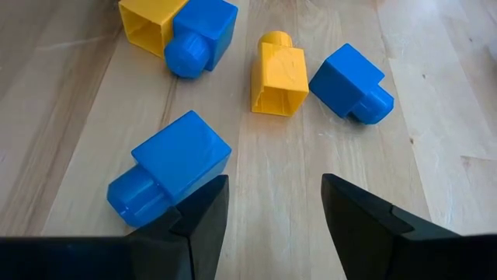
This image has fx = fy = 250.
<question>Does the hand's line of travel pass the blue brick @ column 172, row 168 at a distance of 0.03 meters or less?</question>
<answer>no</answer>
<question>Forward gap along the gripper's pointing direction between gripper tips and the blue brick @ column 172, row 168 (meters)?</question>
<answer>0.010</answer>
